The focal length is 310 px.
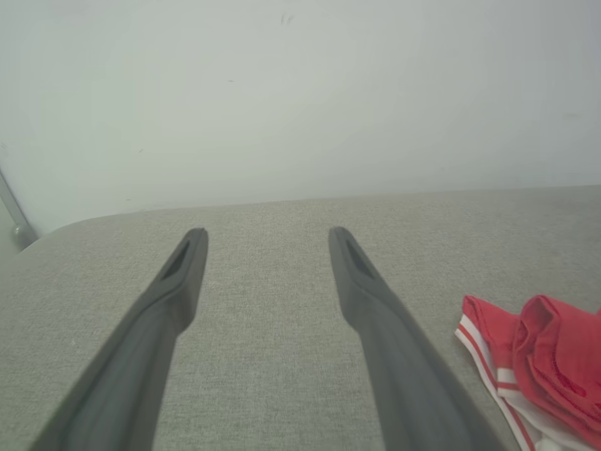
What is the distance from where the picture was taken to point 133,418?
0.055 metres

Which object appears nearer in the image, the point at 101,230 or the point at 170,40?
the point at 101,230

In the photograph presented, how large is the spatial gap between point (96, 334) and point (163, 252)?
4.80 inches

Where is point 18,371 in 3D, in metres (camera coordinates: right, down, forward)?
(-0.228, 0.119, 0.227)

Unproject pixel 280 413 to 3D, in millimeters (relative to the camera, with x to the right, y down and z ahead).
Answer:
(-13, 122, 200)

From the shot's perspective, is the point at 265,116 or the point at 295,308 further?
the point at 265,116

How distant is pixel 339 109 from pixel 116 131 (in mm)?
456

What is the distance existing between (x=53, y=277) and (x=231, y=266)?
21.4cm

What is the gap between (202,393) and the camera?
0.210 meters

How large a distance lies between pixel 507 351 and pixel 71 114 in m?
0.772

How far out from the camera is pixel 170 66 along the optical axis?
0.537 meters

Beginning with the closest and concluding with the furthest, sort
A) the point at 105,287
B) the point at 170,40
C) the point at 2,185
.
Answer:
the point at 105,287 → the point at 170,40 → the point at 2,185

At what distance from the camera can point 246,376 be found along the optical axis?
0.722 ft

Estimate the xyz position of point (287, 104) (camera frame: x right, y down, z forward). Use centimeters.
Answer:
(-2.5, -23.1, 57.3)

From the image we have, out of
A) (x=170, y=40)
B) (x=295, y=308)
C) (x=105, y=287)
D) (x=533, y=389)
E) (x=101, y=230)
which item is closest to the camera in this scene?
(x=533, y=389)

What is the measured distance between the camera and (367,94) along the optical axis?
568mm

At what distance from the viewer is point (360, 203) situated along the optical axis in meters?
0.448

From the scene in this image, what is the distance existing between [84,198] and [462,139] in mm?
836

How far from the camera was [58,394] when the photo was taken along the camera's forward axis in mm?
209

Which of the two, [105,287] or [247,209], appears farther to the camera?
[247,209]

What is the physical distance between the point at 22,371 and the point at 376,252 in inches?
13.28

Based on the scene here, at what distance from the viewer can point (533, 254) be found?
12.61 inches

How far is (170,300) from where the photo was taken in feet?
0.244
